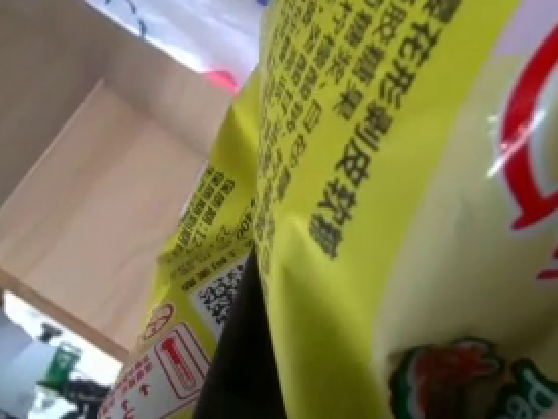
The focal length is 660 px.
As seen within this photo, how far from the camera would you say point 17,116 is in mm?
724

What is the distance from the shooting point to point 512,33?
0.177 ft

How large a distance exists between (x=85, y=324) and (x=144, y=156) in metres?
0.202

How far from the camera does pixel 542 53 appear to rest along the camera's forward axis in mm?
52

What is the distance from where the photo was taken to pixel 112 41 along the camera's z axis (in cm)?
65.2

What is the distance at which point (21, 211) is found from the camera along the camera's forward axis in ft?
2.402

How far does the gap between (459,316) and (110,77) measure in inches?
28.60

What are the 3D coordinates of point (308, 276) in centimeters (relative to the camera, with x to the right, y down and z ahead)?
(0.3, 0.7, 6.8)

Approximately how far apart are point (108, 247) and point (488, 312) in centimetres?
73.3

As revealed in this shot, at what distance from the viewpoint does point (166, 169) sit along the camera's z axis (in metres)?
0.787

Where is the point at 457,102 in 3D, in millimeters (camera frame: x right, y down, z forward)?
(16, -9, 57)

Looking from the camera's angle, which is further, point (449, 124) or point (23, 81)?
point (23, 81)

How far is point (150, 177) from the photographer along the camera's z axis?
0.780m

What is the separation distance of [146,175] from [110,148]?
50 millimetres

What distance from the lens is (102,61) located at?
2.335 feet

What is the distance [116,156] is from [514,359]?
741 mm

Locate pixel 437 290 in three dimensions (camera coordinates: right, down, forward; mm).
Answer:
(14, 7, 59)

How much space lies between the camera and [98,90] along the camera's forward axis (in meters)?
0.757

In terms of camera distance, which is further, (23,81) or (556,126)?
(23,81)

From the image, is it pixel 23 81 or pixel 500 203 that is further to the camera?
pixel 23 81
